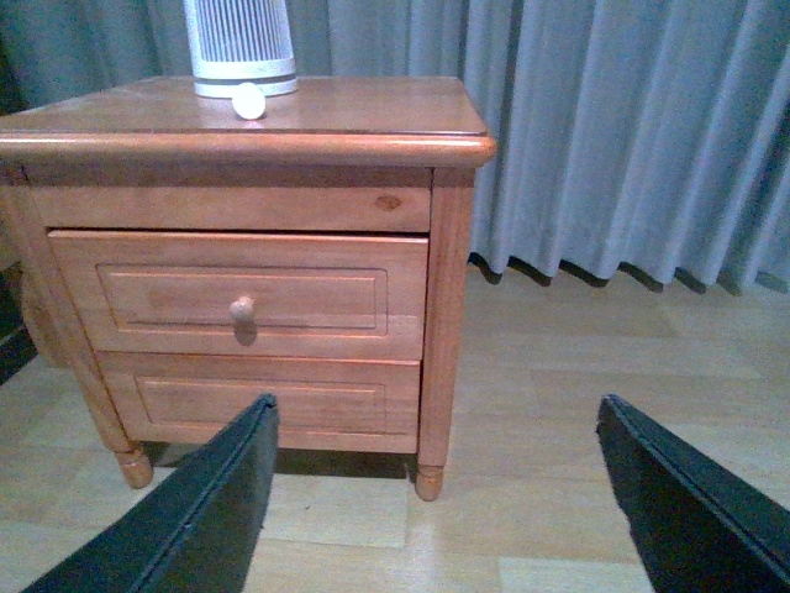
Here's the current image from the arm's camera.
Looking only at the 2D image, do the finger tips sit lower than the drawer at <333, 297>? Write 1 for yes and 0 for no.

1.

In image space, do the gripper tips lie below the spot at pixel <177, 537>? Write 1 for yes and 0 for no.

0.

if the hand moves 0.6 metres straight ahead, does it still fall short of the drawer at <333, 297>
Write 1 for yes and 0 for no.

0

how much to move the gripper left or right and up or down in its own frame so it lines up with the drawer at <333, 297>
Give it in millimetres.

To center the drawer at <333, 297> on the tool axis, the gripper moves 75 millimetres left and 188 millimetres down.

